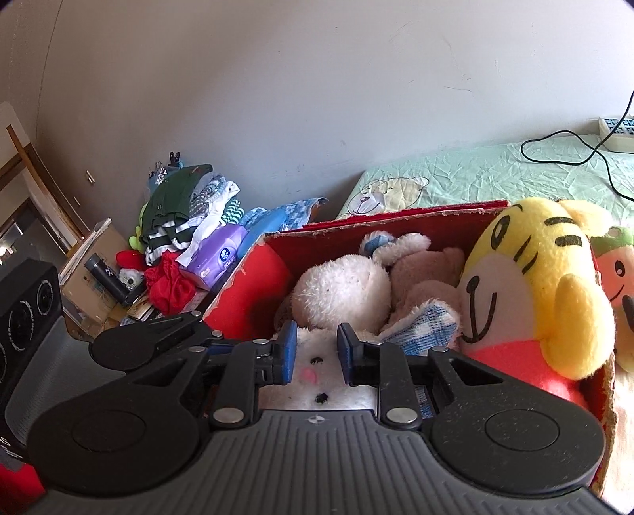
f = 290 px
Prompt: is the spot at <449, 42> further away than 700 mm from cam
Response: Nope.

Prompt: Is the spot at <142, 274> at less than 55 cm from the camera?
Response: Nope.

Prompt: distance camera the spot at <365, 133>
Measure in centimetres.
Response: I'd estimate 60.7 cm.

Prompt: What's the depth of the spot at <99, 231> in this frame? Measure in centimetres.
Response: The spot at <99, 231> sits about 97.2 cm away.

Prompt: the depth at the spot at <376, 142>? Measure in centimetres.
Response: The camera is 61.2 cm from the spot at <376, 142>.

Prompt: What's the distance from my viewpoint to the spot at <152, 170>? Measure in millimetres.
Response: About 974 mm from the camera.

